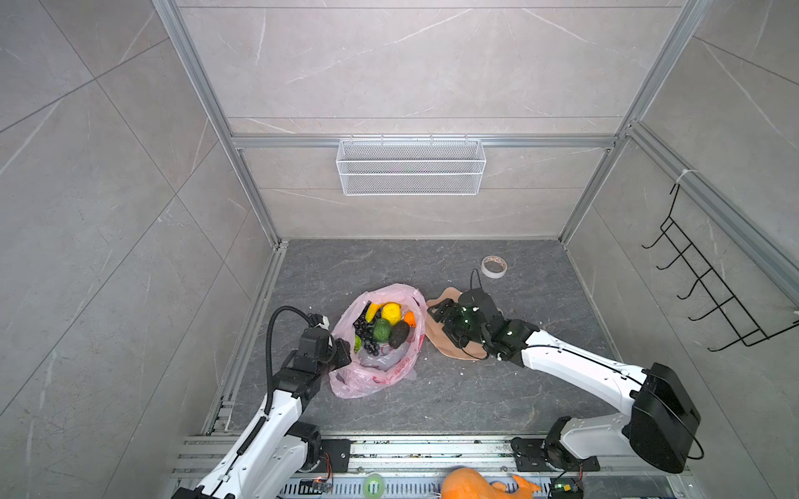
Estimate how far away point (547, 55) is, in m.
0.773
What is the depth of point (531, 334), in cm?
57.8
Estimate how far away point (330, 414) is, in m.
0.817
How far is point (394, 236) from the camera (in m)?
1.250
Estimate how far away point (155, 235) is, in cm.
68.0
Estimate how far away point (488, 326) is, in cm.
61.6
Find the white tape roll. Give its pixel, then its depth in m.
(488, 272), 1.109 m
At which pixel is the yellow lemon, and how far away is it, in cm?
(392, 311), 95.5 cm
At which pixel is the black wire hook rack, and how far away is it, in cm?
(713, 284), 68.3 cm
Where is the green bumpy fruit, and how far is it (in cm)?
(382, 329), 91.3 cm
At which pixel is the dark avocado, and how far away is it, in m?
(399, 331), 0.922 m
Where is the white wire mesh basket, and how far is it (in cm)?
(451, 172), 89.3 cm
